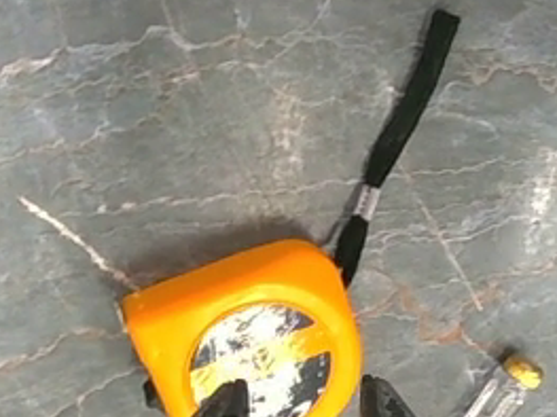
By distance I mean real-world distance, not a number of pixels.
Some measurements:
Input: Measure how far the spot at <104, 343> and the spot at <492, 62> are from each other.
Output: Just about 14 cm.
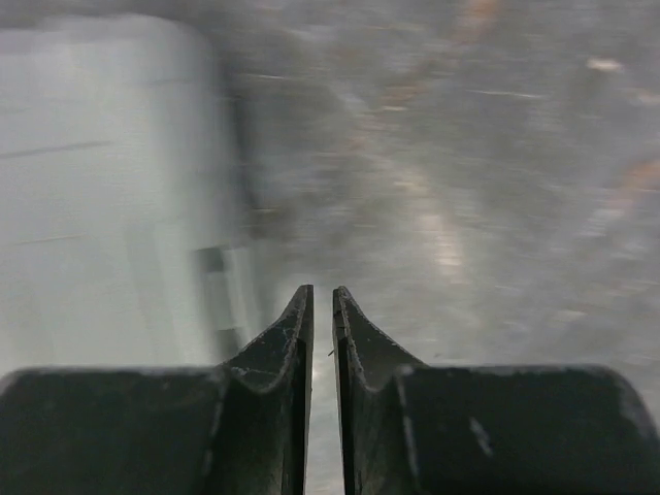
Input: Measure how far the spot at <388, 205> and the spot at <188, 239> are from each other.
Output: Just about 9 cm.
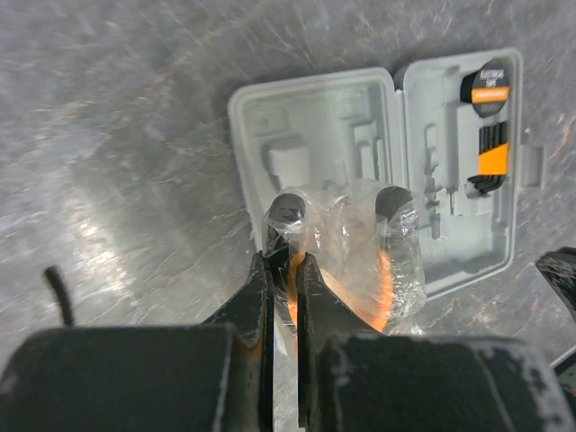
Input: Measure how far the spot at <244, 130> and the spot at <55, 256> are from each other.
Output: Just about 14 cm.
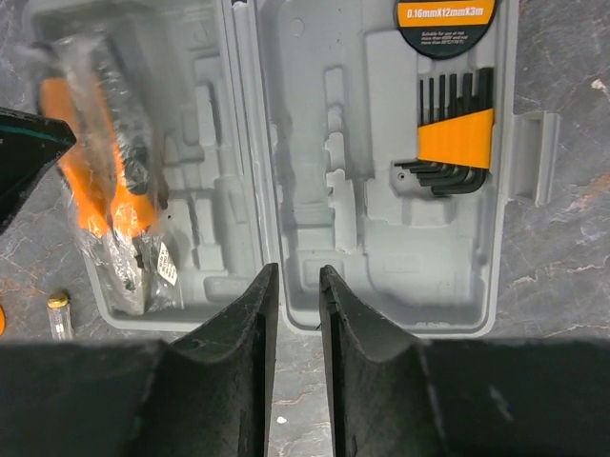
Input: Measure how far the spot at <341, 255> and the spot at <589, 56> are from each other.
Output: Just about 16 cm.
